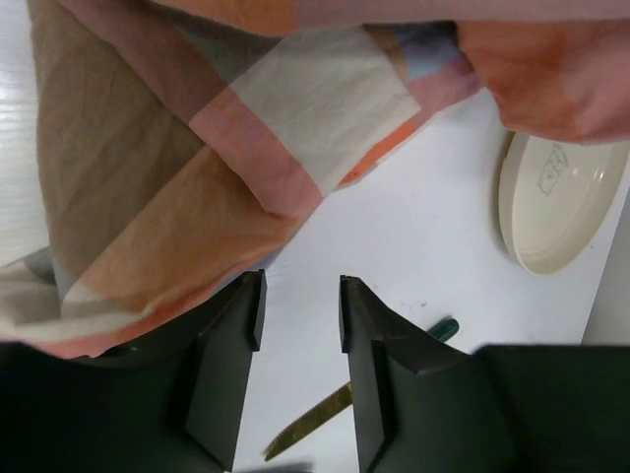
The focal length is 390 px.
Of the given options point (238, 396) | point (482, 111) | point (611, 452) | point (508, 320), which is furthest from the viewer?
point (508, 320)

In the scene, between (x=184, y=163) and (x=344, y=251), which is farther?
(x=344, y=251)

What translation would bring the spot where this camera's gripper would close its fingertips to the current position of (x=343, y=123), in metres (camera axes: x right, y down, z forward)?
(0.018, -0.068, 0.021)

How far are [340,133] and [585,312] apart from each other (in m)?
0.538

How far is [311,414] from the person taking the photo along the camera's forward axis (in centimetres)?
28.7

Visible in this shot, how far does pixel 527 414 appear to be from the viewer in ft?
0.101

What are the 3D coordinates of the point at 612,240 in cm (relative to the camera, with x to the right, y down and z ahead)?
(42.3, 0.1, 54.3)

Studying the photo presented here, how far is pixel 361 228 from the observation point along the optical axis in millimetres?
254

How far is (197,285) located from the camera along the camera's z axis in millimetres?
157

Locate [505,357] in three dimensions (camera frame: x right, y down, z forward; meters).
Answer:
(0.017, 0.010, 0.034)

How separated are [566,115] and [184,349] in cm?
18.8

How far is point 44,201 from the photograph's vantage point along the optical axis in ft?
0.458

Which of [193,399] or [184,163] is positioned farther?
[184,163]

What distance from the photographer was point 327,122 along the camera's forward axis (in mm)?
167

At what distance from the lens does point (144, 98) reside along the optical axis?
0.144 meters

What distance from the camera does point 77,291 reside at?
0.467 ft

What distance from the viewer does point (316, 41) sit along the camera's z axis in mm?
160

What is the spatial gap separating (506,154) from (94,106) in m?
0.301

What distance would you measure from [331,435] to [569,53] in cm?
29.3

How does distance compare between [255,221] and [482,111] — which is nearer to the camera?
[255,221]

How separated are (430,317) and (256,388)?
6.41 inches

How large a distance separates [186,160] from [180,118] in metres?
0.015

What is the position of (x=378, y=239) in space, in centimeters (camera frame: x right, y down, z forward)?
(4.4, 0.0, 26.6)

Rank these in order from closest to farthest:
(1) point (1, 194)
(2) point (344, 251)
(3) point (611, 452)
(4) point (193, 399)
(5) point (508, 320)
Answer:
(3) point (611, 452), (4) point (193, 399), (1) point (1, 194), (2) point (344, 251), (5) point (508, 320)

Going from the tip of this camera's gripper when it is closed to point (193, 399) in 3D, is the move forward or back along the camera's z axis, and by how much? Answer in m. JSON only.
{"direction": "back", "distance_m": 0.075}

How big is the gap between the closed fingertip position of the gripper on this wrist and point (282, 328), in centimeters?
10.3

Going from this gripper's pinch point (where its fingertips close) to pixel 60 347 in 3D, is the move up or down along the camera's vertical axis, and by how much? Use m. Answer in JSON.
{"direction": "down", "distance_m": 0.021}
